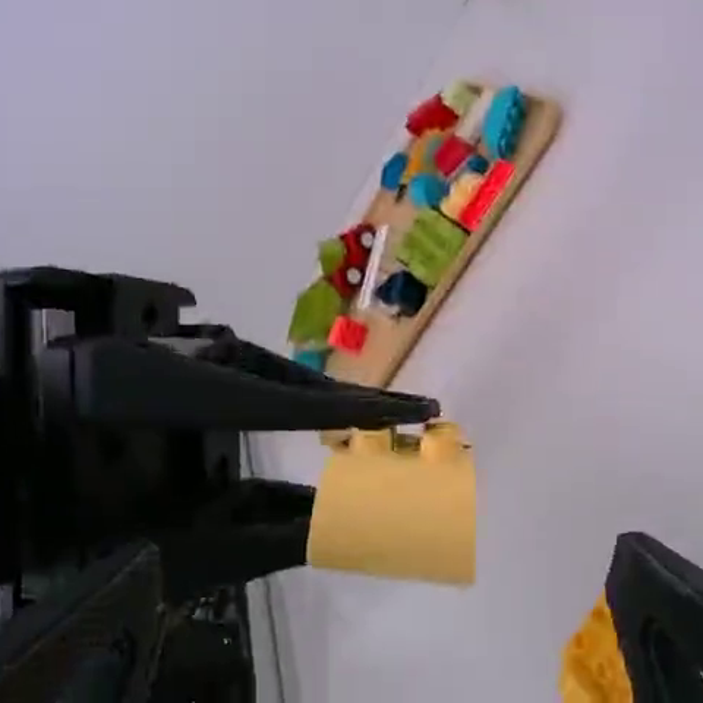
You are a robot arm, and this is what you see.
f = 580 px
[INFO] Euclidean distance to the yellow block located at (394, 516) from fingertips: 0.018m
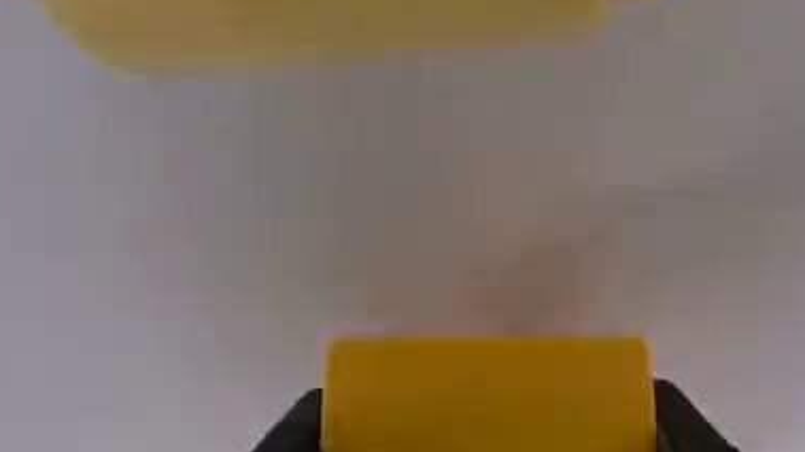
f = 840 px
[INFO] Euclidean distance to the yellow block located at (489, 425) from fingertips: 0.018m
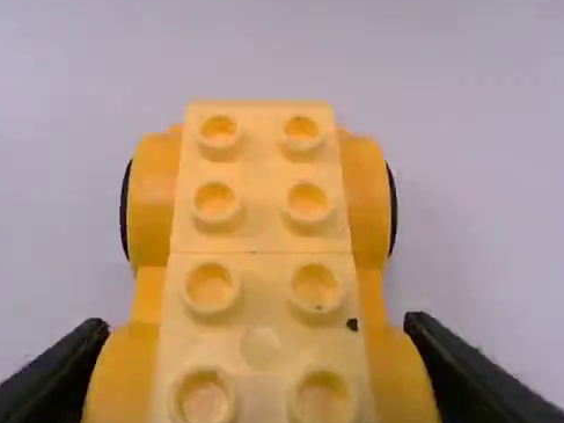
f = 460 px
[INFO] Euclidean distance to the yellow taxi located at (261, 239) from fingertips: 0.029m
